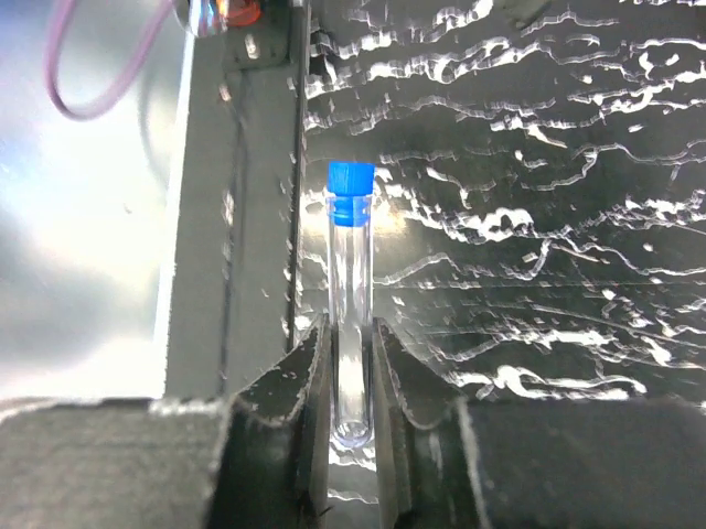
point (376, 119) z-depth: 16.1 inches
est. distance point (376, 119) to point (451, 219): 4.8 inches
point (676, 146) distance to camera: 13.7 inches
